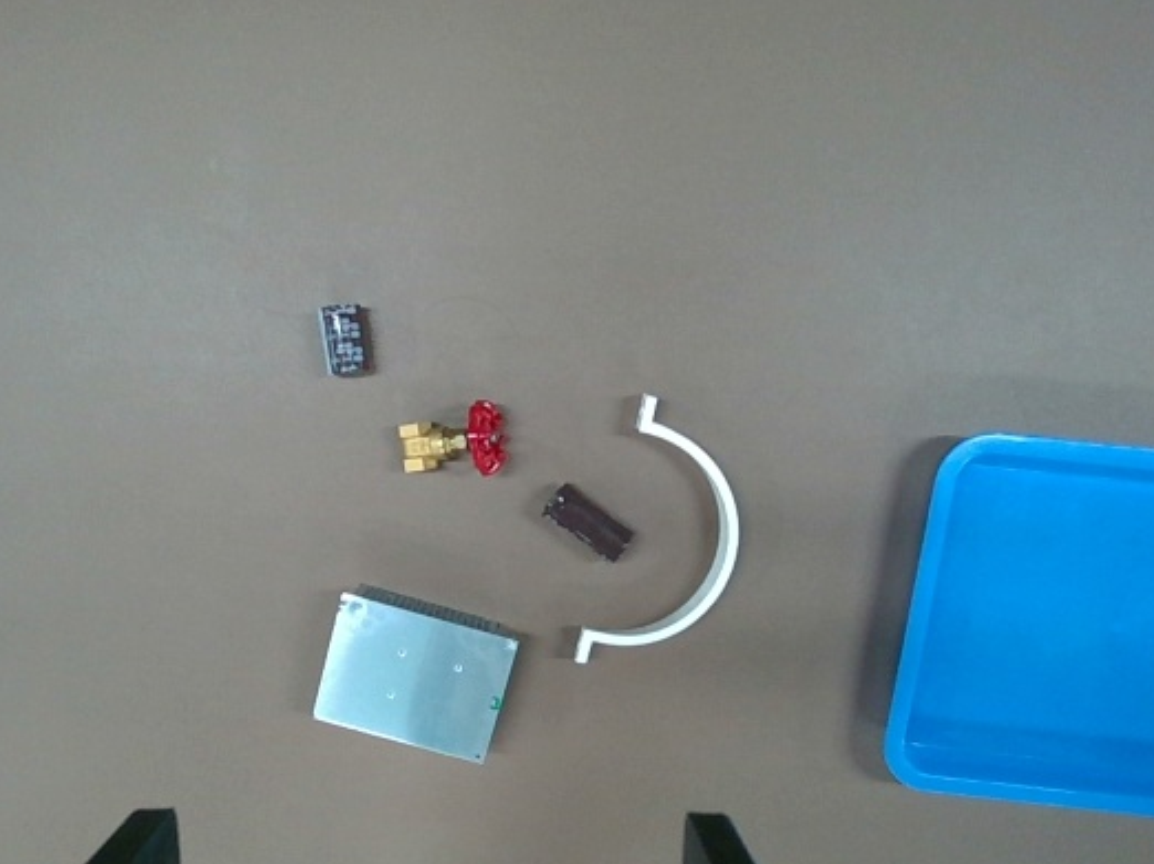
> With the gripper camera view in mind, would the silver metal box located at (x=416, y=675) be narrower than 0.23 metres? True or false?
True
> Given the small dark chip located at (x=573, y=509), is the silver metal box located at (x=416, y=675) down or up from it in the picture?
down
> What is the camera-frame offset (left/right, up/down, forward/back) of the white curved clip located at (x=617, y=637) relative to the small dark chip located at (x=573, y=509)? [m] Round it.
right: 0.03, down: 0.09, forward: 0.02
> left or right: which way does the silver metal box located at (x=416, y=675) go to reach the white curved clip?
right
